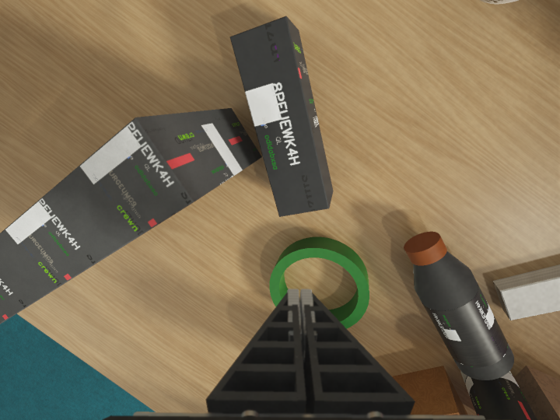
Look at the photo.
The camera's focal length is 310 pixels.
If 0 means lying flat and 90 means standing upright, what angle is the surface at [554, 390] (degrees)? 90°
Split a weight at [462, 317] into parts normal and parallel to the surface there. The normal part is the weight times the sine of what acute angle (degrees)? 88°
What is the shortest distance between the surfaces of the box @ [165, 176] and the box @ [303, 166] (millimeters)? 16mm
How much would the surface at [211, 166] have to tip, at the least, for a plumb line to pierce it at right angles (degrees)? 90°
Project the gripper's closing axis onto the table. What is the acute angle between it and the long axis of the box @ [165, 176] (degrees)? 34°
